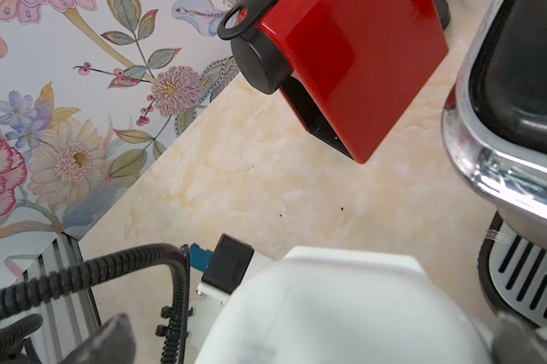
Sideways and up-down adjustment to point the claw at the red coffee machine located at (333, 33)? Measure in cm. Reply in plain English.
The in-plane displacement between the gripper axis and the red coffee machine amounts to 1.6 centimeters to the right and 1.3 centimeters up.
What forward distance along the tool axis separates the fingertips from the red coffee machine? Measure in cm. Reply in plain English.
Measured along the approach axis, the fingertips are short of the red coffee machine by 27.3 centimeters.
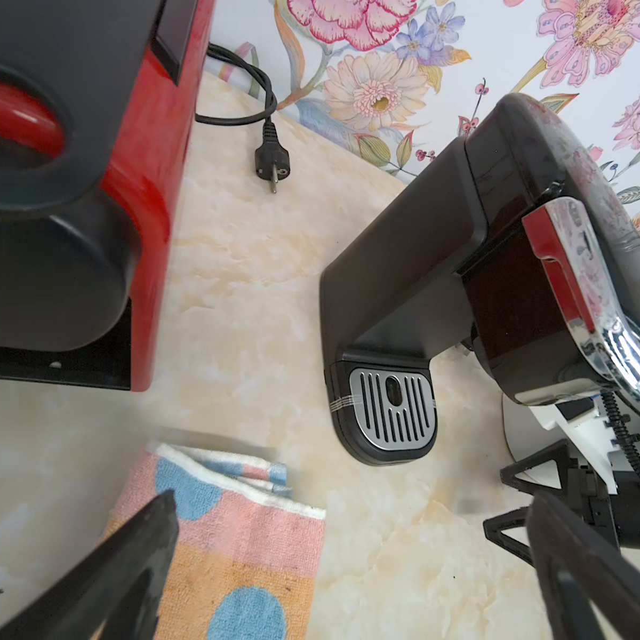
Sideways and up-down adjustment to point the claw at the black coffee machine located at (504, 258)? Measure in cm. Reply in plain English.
The in-plane displacement between the gripper axis and the black coffee machine located at (504, 258) amounts to 9.0 centimeters to the right and 1.7 centimeters up.
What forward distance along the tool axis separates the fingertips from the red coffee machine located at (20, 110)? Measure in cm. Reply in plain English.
Measured along the approach axis, the fingertips are short of the red coffee machine located at (20, 110) by 3.2 centimeters.
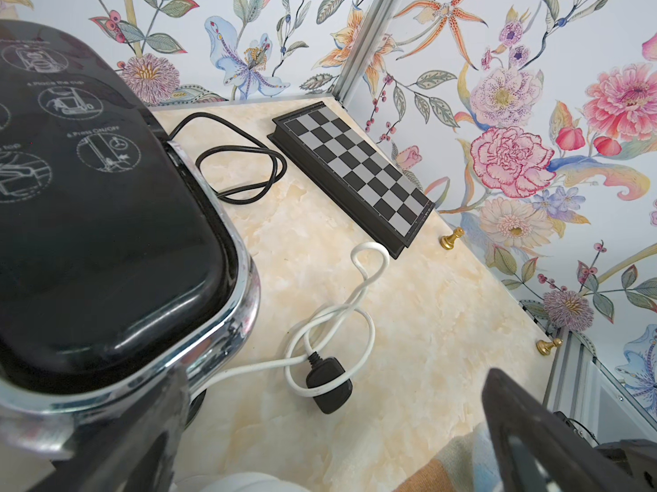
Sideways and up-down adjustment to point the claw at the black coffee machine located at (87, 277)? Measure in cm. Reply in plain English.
The in-plane displacement between the gripper axis and the black coffee machine amounts to 8.6 centimeters to the left and 2.5 centimeters up.
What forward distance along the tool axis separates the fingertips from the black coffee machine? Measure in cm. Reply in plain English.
Measured along the approach axis, the fingertips are short of the black coffee machine by 2.1 centimeters.
